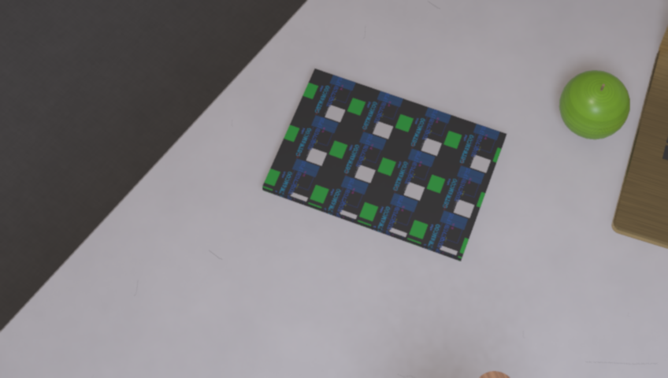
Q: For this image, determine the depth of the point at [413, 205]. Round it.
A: 117 centimeters
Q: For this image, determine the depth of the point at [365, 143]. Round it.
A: 120 centimeters
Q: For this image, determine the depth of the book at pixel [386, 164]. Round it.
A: 119 centimeters
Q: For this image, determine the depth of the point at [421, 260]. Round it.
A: 116 centimeters
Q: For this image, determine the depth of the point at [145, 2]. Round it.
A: 201 centimeters
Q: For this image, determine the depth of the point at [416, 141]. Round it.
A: 120 centimeters
